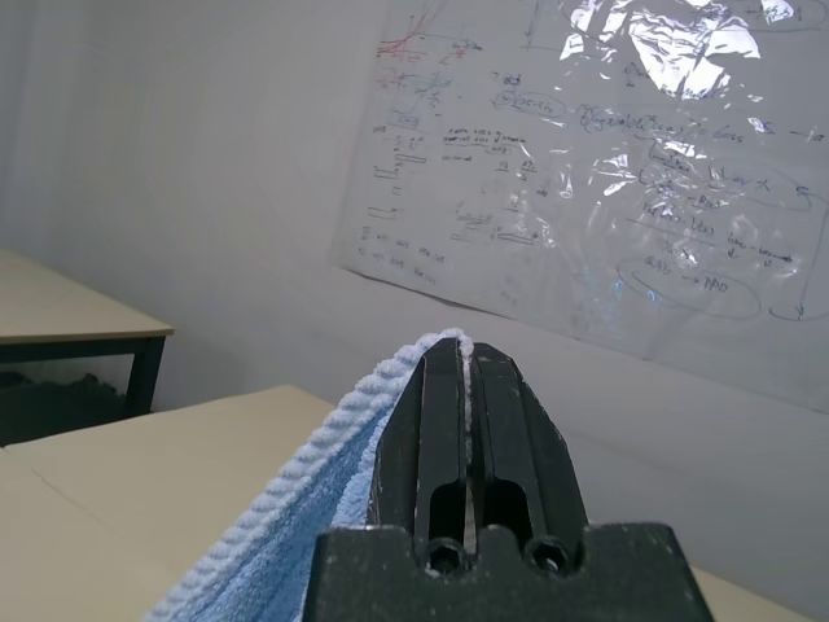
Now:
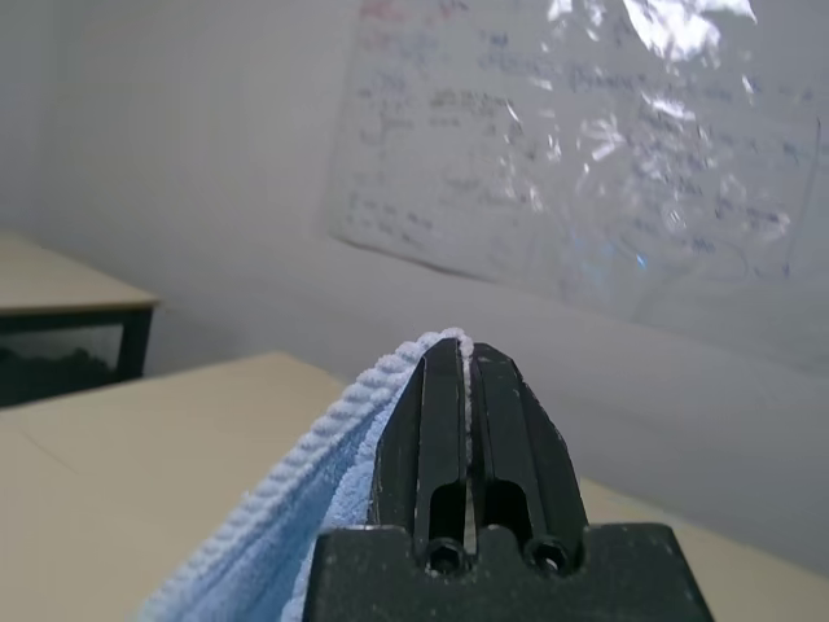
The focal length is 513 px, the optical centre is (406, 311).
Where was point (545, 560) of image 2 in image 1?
on the gripper
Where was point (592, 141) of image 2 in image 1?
[604, 179]
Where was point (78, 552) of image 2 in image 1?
[86, 596]
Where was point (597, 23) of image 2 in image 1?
[608, 64]
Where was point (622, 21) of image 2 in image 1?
[633, 63]
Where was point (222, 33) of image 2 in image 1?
[240, 69]
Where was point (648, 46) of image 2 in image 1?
[659, 87]
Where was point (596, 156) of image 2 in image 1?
[607, 193]
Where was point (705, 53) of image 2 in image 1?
[715, 95]
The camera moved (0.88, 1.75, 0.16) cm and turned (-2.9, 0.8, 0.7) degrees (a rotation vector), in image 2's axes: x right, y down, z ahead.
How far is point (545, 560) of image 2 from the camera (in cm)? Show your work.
Match in image 1: it moves with the camera, so can't triangulate
Depth ≈ 6.7 cm
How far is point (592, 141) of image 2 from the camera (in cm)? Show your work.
Match in image 1: (604, 179)
Lens distortion: small
Corrected for the turn = (604, 179) rotated by (2.9, -0.8, -0.7) degrees = (597, 149)
Shift in y = 149 - 141 = 8 px, too small to triangulate
Depth ≈ 100.5 cm
